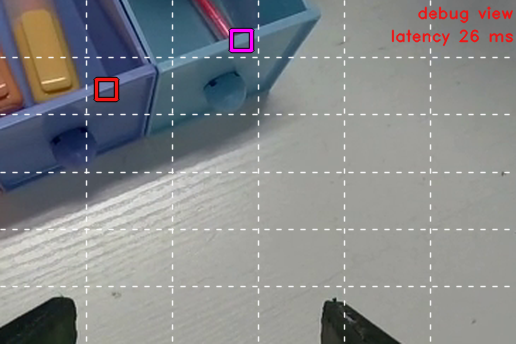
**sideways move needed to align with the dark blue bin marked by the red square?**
0.035 m left

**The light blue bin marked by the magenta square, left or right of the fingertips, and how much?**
0.015 m right

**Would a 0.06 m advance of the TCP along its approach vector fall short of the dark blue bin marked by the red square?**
Yes

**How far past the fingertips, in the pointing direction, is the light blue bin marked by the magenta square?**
0.121 m

